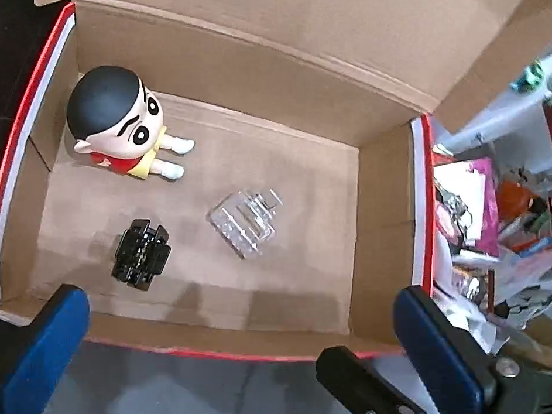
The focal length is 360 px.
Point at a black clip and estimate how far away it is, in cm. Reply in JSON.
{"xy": [140, 255], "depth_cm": 24.5}
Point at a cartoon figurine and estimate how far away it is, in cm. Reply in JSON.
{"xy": [123, 133], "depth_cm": 23.1}
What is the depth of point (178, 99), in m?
0.329
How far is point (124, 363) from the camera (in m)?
0.255
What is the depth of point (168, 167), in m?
0.296
